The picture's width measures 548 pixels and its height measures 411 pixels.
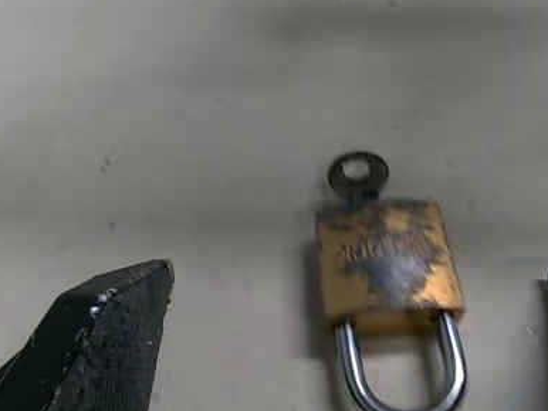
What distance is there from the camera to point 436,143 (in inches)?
4.62

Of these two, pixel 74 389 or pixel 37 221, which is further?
pixel 37 221

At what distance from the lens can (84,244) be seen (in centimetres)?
10.9

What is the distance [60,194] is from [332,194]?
55 mm

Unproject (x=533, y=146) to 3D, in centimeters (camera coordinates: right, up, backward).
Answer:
(5.4, 1.2, -11.5)

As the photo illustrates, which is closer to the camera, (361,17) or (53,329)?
(53,329)

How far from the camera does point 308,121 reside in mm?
124

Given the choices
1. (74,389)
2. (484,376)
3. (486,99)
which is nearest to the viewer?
(74,389)

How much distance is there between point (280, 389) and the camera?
0.090 m

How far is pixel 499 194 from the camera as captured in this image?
109 mm

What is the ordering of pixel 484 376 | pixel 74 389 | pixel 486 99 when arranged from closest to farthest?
1. pixel 74 389
2. pixel 484 376
3. pixel 486 99

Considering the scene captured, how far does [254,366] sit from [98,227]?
4.3 cm

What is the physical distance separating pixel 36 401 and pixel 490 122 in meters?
0.101

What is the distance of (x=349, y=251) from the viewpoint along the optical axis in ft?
0.301

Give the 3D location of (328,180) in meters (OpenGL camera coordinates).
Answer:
(0.011, 0.005, -0.112)

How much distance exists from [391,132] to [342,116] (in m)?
0.011

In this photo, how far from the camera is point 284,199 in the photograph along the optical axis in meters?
0.112

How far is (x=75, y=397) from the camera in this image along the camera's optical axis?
0.219ft

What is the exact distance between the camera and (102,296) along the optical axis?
78mm

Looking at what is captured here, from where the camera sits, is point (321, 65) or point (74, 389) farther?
point (321, 65)

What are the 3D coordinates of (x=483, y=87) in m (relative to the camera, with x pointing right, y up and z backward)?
(0.048, 0.027, -0.127)

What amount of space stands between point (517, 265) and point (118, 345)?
7.0 centimetres
